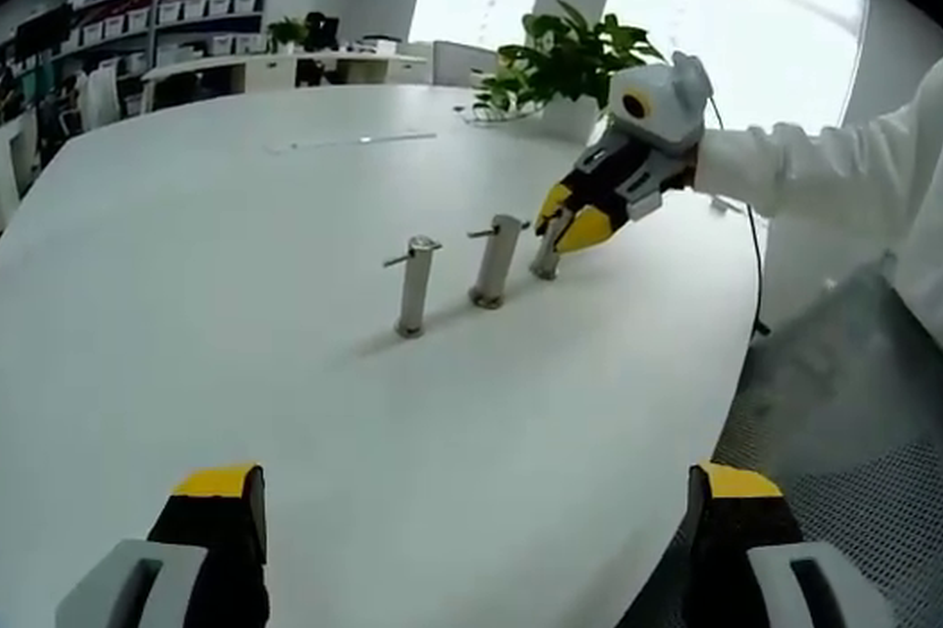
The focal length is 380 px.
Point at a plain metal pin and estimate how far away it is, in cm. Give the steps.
Pixel: (543, 267)
Edges: (541, 278), (560, 208)
Size in pixels = sqrt((560 - 541)**2 + (278 - 208)**2) = 73 px
Actual size ~ 6.3 cm
Distance from the camera = focal length * actual size / size in pixels = 380 * 6.3 / 73 = 32.8 cm
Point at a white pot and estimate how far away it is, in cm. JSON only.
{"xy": [571, 120], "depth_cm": 82.2}
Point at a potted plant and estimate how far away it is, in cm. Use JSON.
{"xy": [559, 74], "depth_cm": 76.5}
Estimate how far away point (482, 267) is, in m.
0.264
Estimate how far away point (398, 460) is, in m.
0.169
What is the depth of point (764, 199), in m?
0.264
